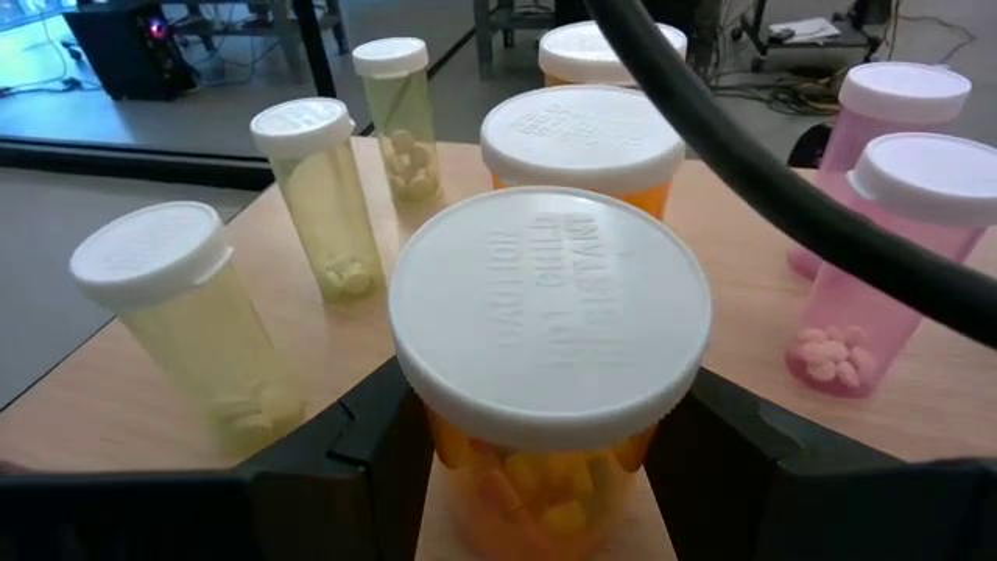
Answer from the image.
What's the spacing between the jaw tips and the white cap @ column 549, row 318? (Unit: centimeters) 4.6
